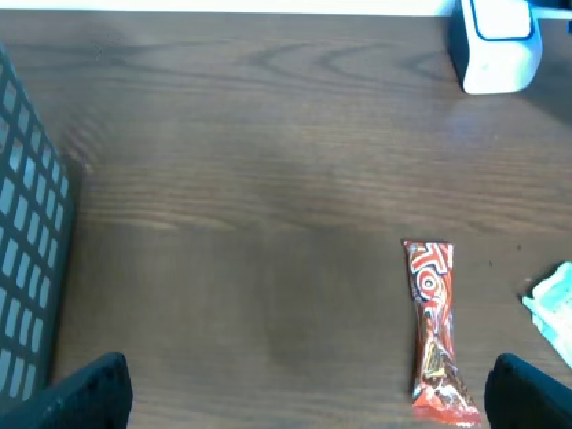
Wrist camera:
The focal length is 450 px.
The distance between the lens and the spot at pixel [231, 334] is 407mm.
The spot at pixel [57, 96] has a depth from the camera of 560mm.
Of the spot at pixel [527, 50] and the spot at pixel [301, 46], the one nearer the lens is the spot at pixel [527, 50].
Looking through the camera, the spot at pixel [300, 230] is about 459mm away.
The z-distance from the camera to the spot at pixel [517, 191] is 477mm.
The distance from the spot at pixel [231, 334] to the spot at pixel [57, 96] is 376mm.
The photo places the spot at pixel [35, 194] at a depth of 370mm.
